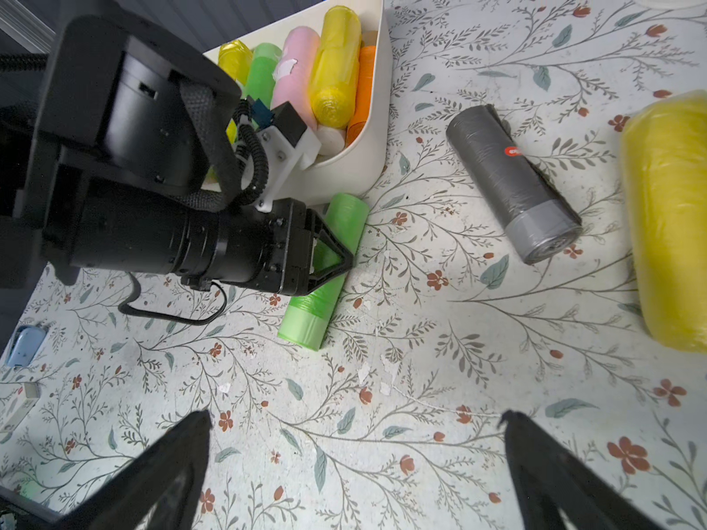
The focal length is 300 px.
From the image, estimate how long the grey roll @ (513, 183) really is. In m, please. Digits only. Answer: 0.148
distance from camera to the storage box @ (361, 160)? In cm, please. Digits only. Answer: 29.2
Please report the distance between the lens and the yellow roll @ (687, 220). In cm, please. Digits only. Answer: 18.8
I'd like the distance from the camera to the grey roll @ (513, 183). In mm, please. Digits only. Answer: 244
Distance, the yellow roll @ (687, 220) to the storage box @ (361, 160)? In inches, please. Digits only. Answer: 9.5
